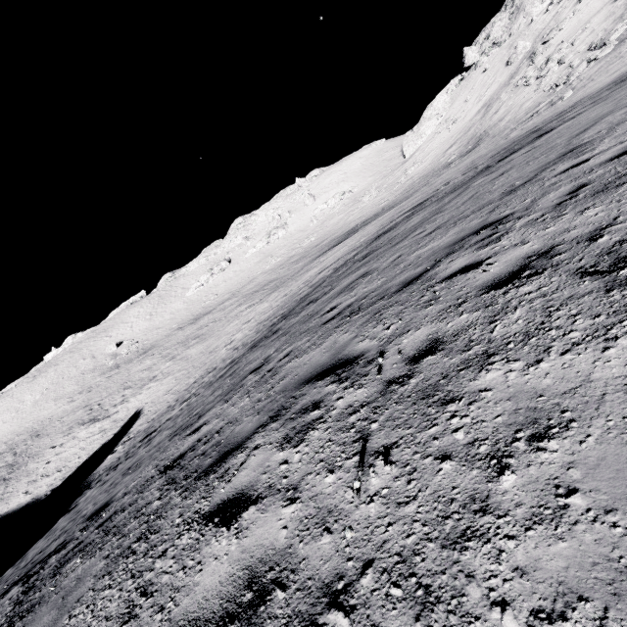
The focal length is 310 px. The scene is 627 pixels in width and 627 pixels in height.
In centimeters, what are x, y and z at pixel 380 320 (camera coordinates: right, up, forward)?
(98, -11, 459)

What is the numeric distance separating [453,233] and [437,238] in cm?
54

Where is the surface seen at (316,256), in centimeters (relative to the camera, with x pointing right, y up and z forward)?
(42, 694, 3797)

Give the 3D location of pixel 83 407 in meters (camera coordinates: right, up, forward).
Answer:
(-30.05, -12.24, 41.00)

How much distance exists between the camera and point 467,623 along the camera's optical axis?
4.01ft

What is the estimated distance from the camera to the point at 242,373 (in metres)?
9.39

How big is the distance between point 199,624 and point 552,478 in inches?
87.5

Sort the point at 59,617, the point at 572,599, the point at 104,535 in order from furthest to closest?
the point at 104,535 > the point at 59,617 > the point at 572,599

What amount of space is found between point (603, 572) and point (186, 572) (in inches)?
104

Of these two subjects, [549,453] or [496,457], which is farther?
[496,457]

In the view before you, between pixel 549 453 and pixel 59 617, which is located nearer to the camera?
pixel 549 453

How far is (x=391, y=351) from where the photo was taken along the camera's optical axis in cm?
357

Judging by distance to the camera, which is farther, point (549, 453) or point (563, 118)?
point (563, 118)

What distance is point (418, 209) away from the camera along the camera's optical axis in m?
16.8

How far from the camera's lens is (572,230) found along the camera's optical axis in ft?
12.0

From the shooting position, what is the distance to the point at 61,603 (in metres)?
3.26

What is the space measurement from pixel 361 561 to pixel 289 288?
2662 cm

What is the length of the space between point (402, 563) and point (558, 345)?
1.73 meters

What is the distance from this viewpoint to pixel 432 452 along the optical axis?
2023mm

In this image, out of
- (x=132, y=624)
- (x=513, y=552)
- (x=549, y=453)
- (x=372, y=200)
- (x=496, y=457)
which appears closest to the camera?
(x=513, y=552)

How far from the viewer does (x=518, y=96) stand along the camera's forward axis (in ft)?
121

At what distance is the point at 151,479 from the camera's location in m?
5.56

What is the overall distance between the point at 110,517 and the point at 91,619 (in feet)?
10.0
